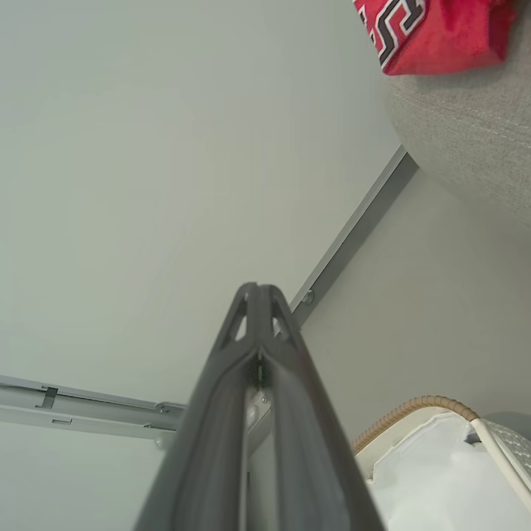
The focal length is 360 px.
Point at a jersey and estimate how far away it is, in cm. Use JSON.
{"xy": [425, 33], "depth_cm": 20.2}
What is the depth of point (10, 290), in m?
0.663
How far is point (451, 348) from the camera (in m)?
0.527
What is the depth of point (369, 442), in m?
0.427
